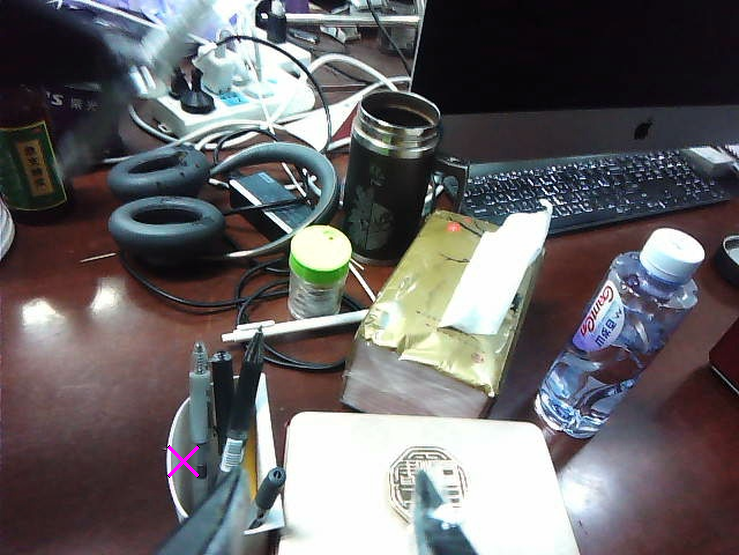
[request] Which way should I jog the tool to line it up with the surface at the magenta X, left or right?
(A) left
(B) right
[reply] A
